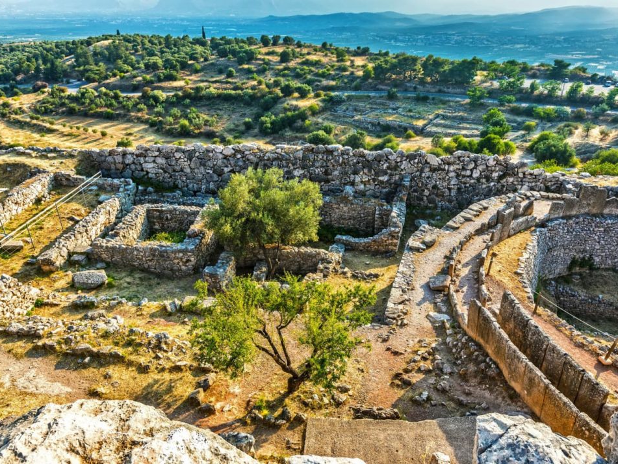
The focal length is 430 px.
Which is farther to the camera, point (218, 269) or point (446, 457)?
point (218, 269)

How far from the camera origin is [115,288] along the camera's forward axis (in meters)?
14.3

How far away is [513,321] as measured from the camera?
392 inches

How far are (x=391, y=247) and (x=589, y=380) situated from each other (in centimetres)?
961

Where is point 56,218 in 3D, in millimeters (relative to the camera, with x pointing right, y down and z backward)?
(-10211, -526, -17381)

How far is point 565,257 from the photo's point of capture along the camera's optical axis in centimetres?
1822

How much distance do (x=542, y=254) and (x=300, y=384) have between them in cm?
1214

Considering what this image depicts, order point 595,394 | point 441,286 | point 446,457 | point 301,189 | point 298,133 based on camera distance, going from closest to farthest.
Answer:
1. point 446,457
2. point 595,394
3. point 441,286
4. point 301,189
5. point 298,133

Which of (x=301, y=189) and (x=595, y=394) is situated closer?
(x=595, y=394)

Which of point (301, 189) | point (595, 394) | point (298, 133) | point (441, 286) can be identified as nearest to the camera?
point (595, 394)

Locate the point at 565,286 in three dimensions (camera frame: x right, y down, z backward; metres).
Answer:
(10.69, 2.27, -18.01)

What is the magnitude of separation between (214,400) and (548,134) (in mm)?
50744

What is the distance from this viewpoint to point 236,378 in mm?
10056

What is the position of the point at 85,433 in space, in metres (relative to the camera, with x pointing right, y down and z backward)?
(-2.31, 2.08, -4.46)

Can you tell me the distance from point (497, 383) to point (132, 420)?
7.54 meters

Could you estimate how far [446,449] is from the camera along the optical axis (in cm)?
744

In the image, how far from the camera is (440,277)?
45.2 feet

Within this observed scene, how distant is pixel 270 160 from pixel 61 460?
1693 centimetres

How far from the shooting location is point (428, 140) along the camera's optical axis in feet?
198

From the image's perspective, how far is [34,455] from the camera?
408cm

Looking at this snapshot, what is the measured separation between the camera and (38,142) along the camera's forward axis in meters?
50.8

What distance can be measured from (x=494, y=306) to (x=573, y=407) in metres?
4.67
